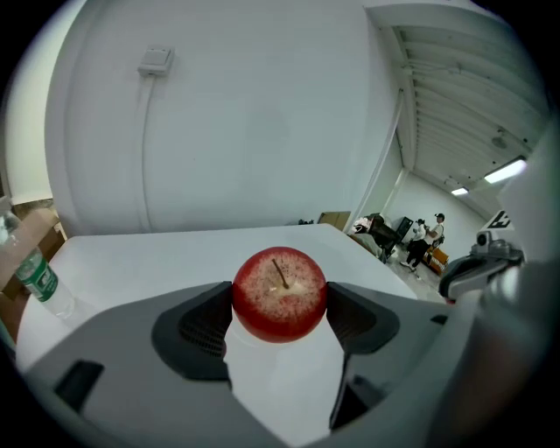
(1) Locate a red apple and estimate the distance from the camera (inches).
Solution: (280, 294), 2.8 inches
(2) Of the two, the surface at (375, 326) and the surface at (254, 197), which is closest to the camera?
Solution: The surface at (375, 326).
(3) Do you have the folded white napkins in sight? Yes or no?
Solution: No.
